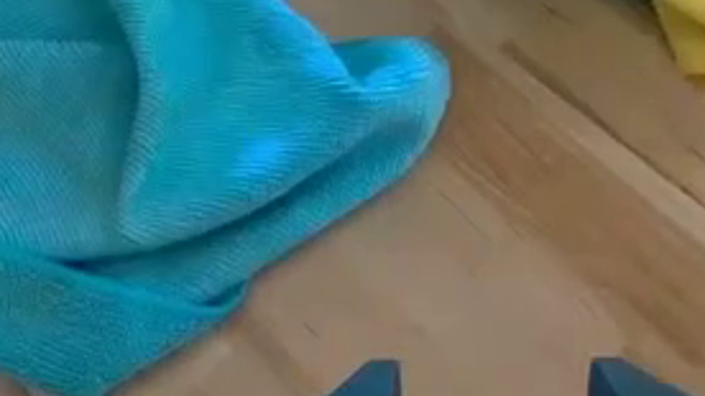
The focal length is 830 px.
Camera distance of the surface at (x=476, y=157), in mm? 270 mm.
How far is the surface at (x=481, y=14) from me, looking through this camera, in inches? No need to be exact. 11 in.
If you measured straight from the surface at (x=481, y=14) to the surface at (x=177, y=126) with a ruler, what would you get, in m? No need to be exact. 0.11 m.
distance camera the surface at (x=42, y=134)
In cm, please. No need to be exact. 27 cm.
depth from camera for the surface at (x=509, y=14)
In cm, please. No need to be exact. 29 cm.
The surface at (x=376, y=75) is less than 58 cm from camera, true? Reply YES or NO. YES.
